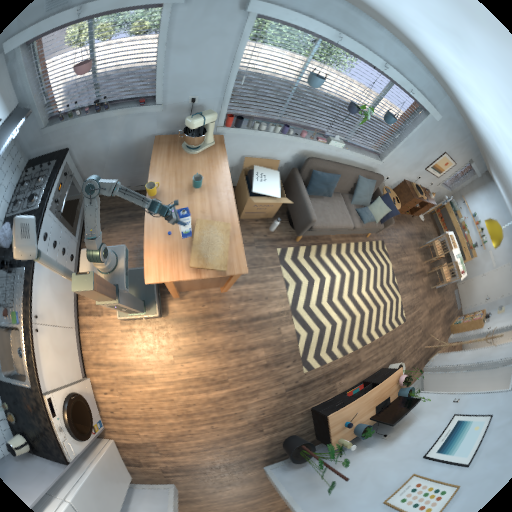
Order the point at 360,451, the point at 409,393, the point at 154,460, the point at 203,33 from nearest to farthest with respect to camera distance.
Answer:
the point at 203,33, the point at 154,460, the point at 360,451, the point at 409,393

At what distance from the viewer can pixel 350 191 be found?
2752 millimetres

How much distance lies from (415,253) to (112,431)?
19.813 feet

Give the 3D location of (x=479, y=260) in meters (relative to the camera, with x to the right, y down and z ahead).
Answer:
(6.552, 0.132, 3.378)

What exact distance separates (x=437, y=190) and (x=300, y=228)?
185.76 inches

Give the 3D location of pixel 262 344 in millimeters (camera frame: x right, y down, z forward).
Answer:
(71, 972, 2099)

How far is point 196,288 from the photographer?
181.3 centimetres

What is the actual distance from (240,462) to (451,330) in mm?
5644

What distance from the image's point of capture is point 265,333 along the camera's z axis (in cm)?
215.4

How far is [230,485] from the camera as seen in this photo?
129.5 centimetres

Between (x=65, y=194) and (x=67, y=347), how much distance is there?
1503 mm

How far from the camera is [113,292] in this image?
96.8cm

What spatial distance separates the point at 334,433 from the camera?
1486 mm

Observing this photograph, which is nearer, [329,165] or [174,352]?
[174,352]

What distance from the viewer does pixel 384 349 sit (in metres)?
2.540

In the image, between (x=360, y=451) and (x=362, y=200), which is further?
(x=362, y=200)

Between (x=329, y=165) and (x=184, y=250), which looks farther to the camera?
(x=329, y=165)

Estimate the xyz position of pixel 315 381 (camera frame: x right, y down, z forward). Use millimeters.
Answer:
(726, 1532, 2096)

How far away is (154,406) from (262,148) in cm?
308.4

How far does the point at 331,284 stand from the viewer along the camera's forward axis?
2.628 m

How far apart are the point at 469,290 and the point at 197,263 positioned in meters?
7.386

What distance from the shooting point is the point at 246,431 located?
5.474ft

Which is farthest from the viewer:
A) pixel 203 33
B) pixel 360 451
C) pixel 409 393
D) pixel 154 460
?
pixel 409 393
